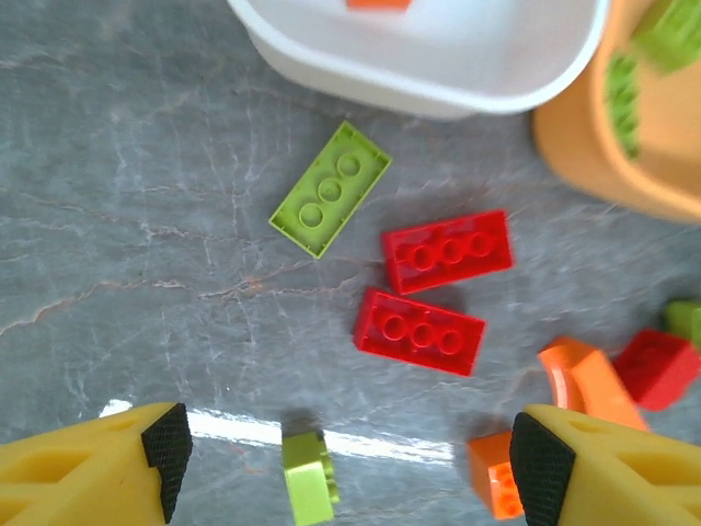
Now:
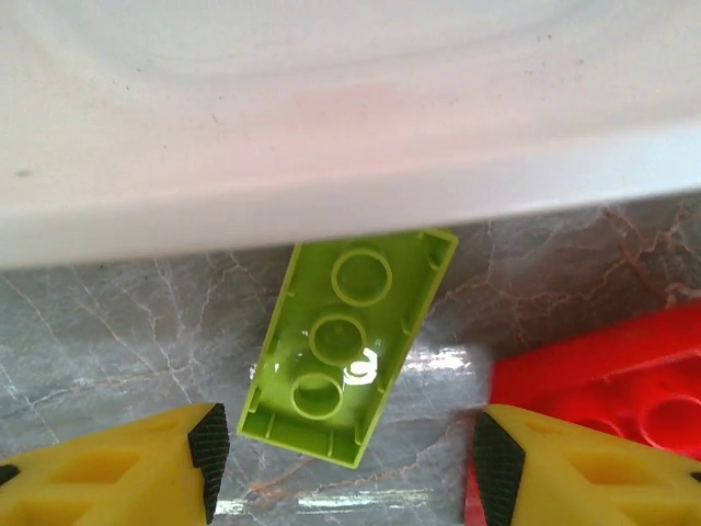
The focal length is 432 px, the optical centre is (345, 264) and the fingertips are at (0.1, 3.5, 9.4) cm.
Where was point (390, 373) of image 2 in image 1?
[347, 216]
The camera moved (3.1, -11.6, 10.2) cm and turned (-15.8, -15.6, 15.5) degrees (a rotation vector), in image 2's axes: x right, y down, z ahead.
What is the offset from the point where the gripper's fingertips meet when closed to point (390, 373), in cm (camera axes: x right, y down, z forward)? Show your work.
In image 1: (347, 216)
Lens distortion: small
Without the rotation = (347, 216) rotated by (15.8, 15.6, -15.5) degrees = (440, 69)
Parallax in y = 69 - 373 = -304 px
Pixels from centre = 69 - 264 = -195 px
Depth = (focal length * move down - pixels from centre * move ahead) / parallax = (432 * (-11.6) - (-195) * 10.2) / (-304) = (-5011.2 - (-1989)) / (-304) = -3022.2 / (-304) = 9.9 cm
Right of the camera = (x - centre x) * depth / focal length = (390 - 345) * 9.9 / 432 = 1.0 cm
Down from the camera = (y - centre y) * depth / focal length = (373 - 264) * 9.9 / 432 = 2.5 cm
From the fingertips = (right, down, depth) - fingertips = (1.0, 2.5, 9.9) - (0.1, 3.5, 9.4) = (0.9, -1.0, 0.5) cm
If I closed now, would that point be between the fingertips? maybe
